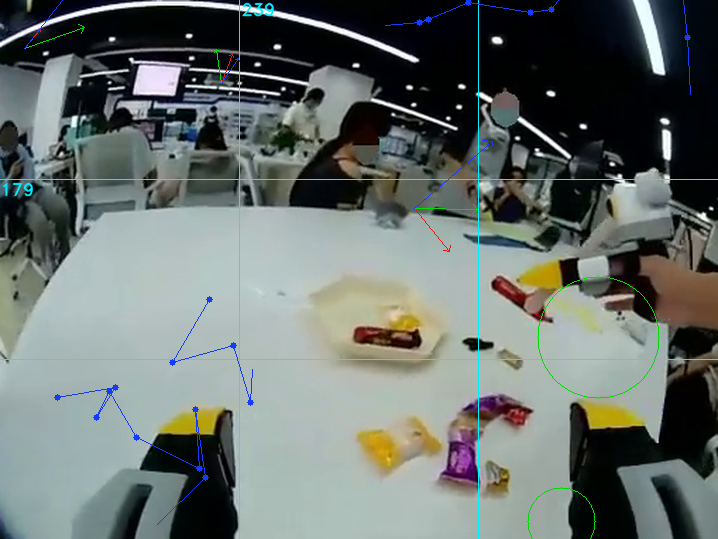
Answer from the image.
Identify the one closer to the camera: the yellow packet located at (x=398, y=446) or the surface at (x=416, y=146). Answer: yellow packet located at (x=398, y=446)
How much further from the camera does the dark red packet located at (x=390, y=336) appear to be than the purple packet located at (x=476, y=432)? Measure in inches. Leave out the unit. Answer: 5.6
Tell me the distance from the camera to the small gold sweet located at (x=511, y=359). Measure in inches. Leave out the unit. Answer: 16.4
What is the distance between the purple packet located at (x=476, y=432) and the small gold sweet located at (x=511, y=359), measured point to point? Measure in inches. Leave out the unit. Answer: 7.5
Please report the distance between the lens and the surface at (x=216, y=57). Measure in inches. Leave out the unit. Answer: 169.6
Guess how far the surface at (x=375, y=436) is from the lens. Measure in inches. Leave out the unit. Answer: 10.1
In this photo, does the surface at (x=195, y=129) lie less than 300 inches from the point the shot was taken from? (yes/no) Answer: Yes
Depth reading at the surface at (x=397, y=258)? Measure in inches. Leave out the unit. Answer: 29.6
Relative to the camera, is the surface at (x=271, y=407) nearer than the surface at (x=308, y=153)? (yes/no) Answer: Yes
